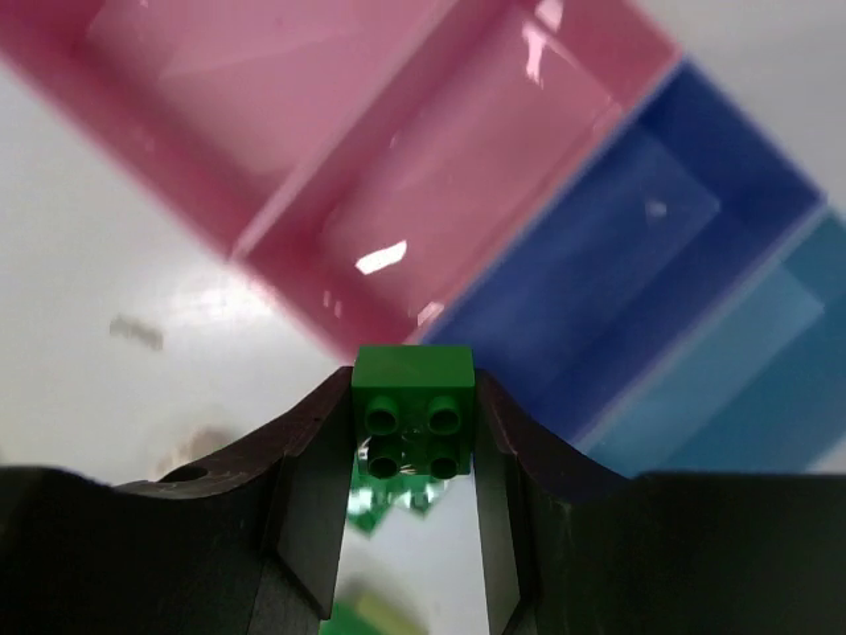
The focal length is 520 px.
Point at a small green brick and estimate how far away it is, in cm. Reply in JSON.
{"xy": [413, 390], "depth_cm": 12.5}
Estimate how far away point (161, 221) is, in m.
0.27
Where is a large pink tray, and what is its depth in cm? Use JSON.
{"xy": [362, 148], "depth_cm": 22.6}
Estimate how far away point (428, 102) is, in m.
0.25
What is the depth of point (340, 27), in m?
0.25
